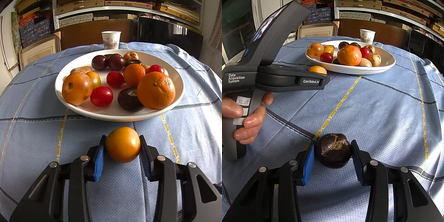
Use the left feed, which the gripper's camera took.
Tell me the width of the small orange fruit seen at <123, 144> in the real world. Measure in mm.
37
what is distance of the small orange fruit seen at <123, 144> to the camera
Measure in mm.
96
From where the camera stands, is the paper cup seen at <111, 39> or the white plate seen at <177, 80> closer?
white plate
